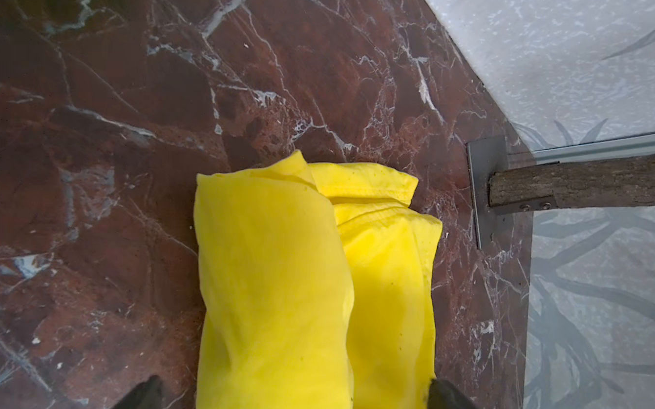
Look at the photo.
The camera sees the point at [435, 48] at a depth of 43cm.
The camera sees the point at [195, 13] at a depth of 20cm.
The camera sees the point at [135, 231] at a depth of 17cm.
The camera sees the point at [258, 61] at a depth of 23cm.
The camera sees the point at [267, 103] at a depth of 24cm.
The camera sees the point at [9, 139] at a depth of 13cm.
